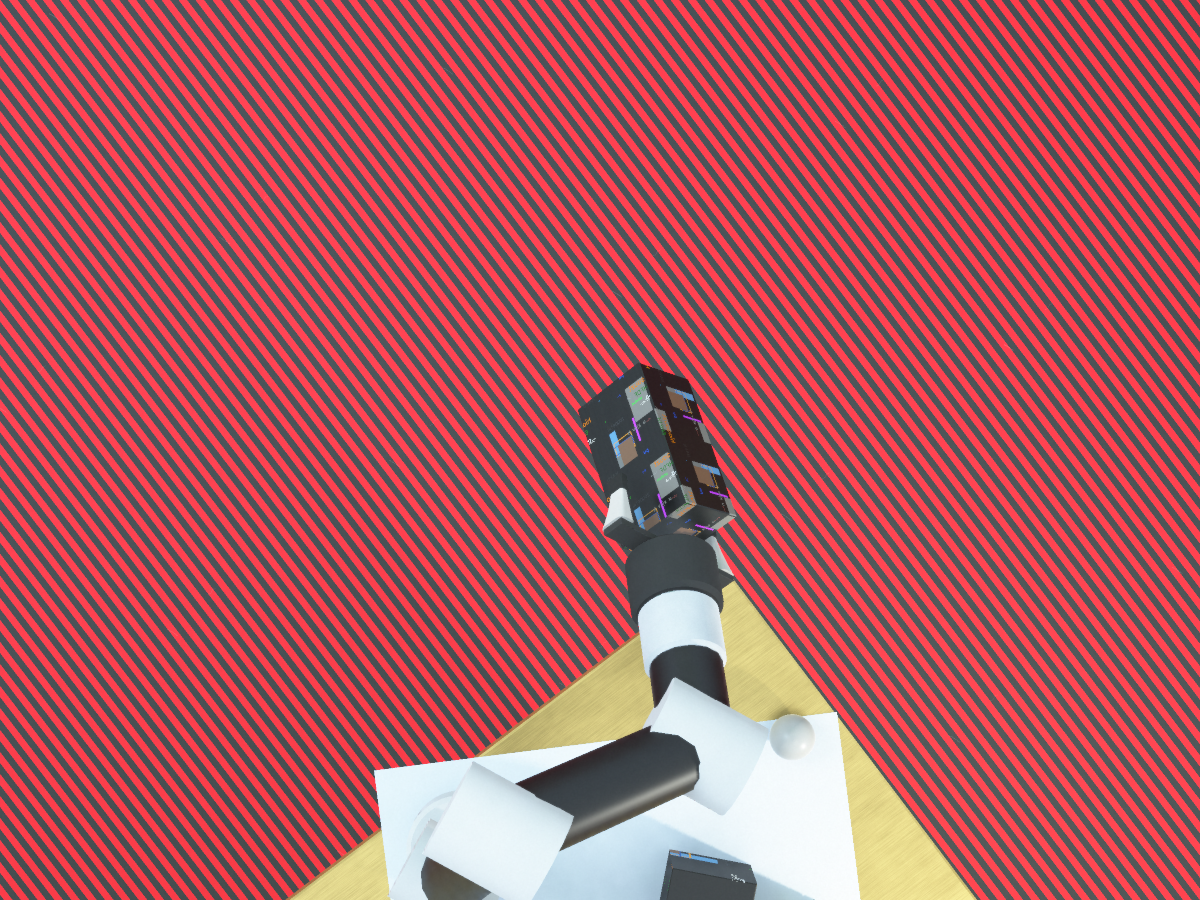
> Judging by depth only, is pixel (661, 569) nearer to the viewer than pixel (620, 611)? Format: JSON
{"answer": true}
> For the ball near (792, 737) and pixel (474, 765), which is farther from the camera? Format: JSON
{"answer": "ball near (792, 737)"}
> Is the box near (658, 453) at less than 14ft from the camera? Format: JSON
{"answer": true}
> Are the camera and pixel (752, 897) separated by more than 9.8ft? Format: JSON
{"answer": false}
